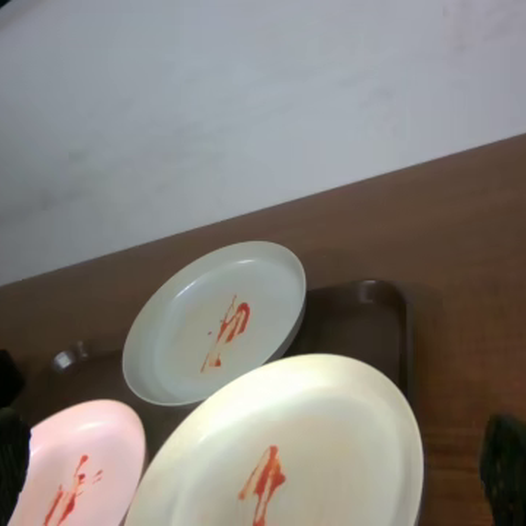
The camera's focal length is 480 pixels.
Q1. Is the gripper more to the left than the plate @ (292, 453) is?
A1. Yes.

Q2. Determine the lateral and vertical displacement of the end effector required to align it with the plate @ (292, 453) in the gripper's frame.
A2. Go 2.4 cm right and 15.5 cm down.

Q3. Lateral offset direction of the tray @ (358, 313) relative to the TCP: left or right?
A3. I'm going with right.

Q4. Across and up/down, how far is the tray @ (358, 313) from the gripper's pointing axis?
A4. Shift 8.6 cm right and 12.9 cm down.

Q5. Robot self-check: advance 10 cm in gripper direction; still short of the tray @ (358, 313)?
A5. Yes.

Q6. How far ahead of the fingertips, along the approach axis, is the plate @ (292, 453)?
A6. Looks like 14.2 cm.

